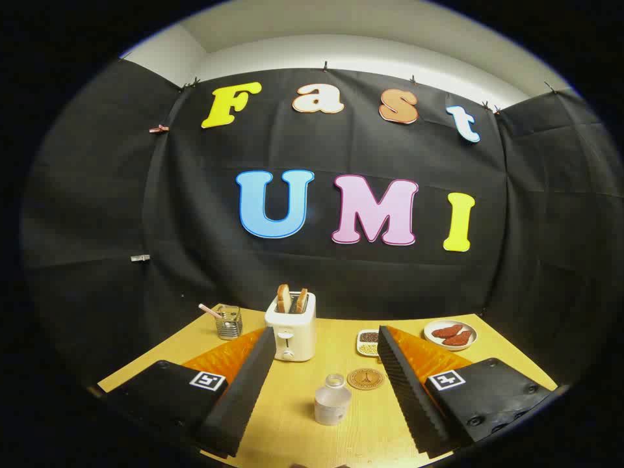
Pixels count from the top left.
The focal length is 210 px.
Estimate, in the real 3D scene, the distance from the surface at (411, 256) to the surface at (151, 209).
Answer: 125.1 centimeters.
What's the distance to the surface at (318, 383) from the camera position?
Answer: 38.3 centimeters.
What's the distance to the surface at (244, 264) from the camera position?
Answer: 84.1 centimeters.
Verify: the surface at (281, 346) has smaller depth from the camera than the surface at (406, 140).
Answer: Yes.
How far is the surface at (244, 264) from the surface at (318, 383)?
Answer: 59.9 centimeters.
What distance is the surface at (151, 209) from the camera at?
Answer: 83.8 centimeters.
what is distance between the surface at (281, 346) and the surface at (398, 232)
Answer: 65.3 centimeters.
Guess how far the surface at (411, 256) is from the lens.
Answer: 81.9 centimeters.
